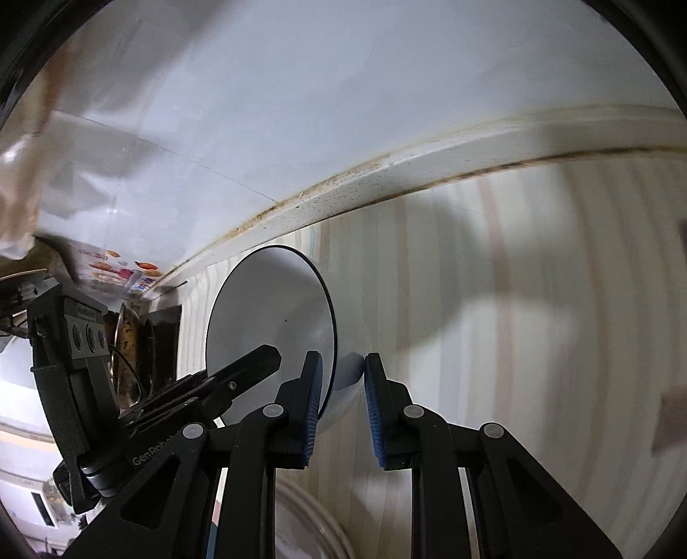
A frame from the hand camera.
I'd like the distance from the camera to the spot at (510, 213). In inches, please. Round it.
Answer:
7
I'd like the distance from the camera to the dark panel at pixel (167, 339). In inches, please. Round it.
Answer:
24
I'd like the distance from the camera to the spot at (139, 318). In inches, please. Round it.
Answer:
23
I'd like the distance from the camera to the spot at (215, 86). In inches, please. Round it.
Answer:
5
